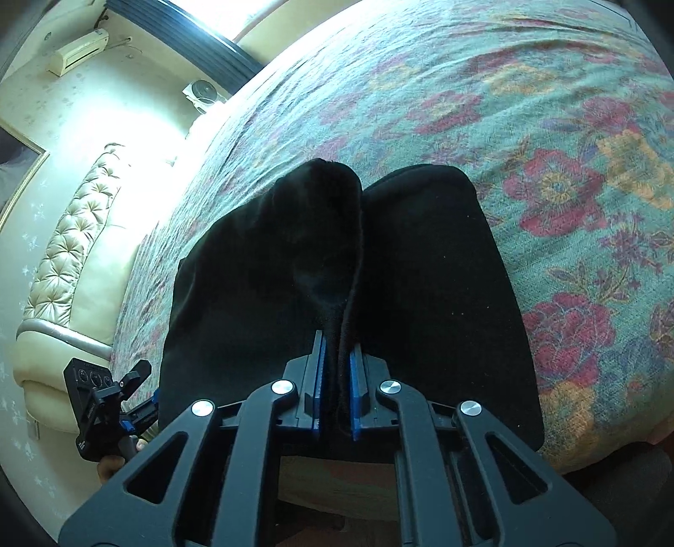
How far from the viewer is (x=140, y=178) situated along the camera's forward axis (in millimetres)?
1186

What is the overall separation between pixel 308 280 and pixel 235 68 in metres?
3.163

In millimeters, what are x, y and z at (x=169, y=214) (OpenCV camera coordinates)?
(-650, -225, 834)

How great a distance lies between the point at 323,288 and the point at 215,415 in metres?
0.093

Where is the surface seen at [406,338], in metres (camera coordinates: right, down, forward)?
(0.036, 0.034, 0.129)

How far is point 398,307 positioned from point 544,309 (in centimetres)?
8.4

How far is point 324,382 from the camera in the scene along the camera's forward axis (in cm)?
8.9

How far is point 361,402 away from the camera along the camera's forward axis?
0.238 feet

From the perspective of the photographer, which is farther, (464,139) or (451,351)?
(464,139)

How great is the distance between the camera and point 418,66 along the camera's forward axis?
0.255 m

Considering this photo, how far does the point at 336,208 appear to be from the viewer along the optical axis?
0.148m

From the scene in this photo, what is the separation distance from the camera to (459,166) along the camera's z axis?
0.172 meters

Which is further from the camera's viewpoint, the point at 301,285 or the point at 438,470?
the point at 301,285

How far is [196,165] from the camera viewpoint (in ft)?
2.872

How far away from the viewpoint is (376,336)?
0.137m

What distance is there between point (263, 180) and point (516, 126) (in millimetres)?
339

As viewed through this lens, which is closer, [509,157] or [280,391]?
[280,391]
